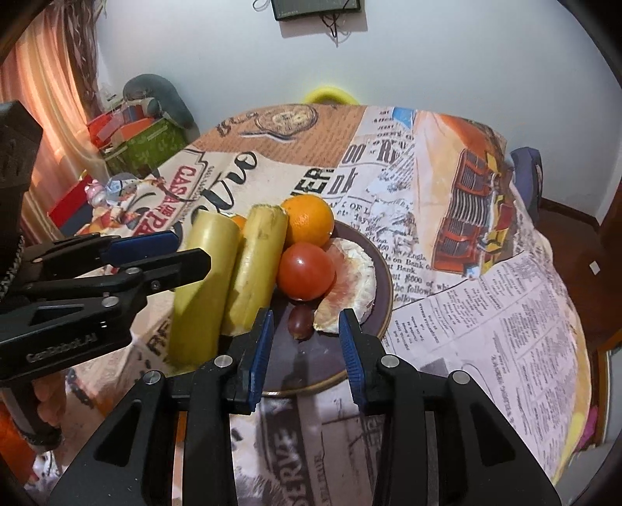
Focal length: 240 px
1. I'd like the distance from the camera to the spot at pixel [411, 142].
32.8cm or so.
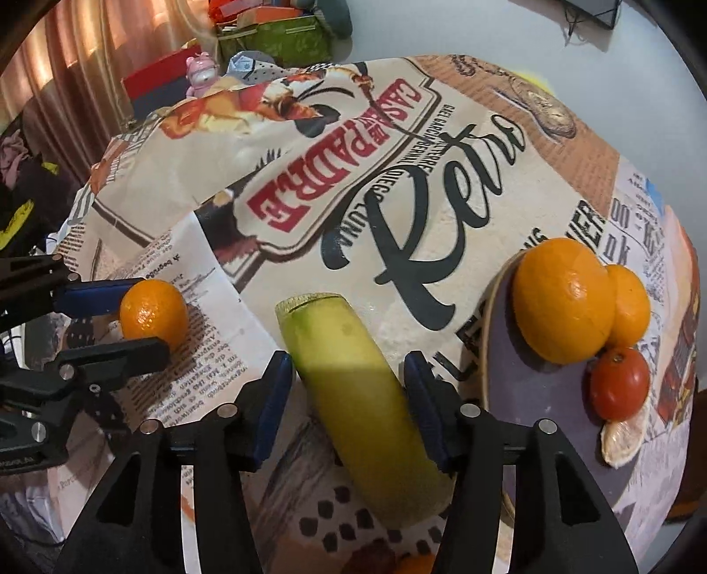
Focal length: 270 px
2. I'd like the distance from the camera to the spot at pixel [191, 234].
13.9cm or so.
